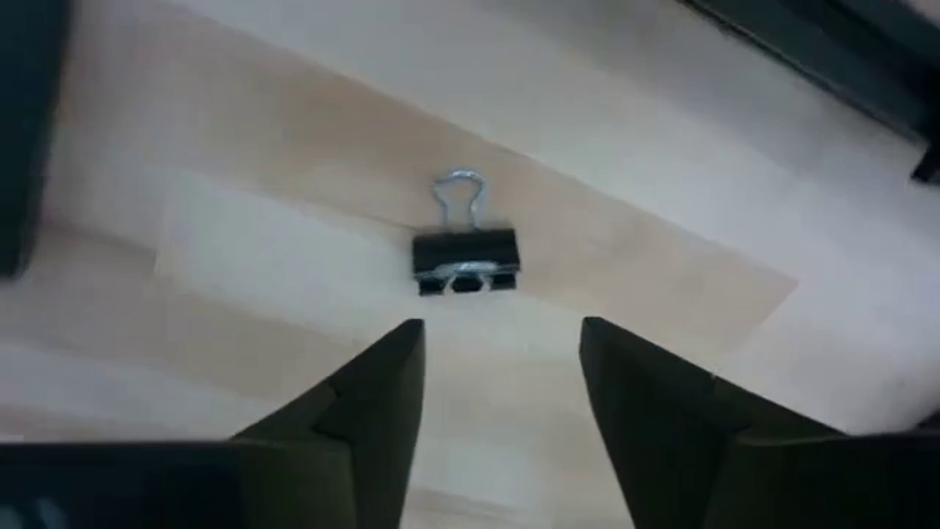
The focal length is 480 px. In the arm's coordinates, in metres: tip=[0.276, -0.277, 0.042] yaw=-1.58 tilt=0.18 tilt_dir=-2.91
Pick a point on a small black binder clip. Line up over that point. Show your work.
Small black binder clip: at (464, 262)
Where the gripper would land: (499, 253)
Offset right in the image ≈ -0.010 m
Offset up in the image ≈ -0.003 m
Image right, in the arm's axes = (cos(yaw), sin(yaw)) = (cos(-1.58), sin(-1.58)) = (-0.009, -1.000)
Image up, in the arm's axes = (-sin(yaw), cos(yaw)) = (1.000, -0.009)
Move = offset right · image right + offset up · image up = -0.010 · (-0.009, -1.000) + (-0.003) · (1.000, -0.009) = (-0.003, 0.010) m
Goal = tip + move = (0.276, -0.277) + (-0.003, 0.010) = (0.273, -0.267) m
Distance to move = √((-0.003)² + 0.010²) = 0.010 m
Already lined up (within 0.02 m)? 0.010 < 0.02, so yes
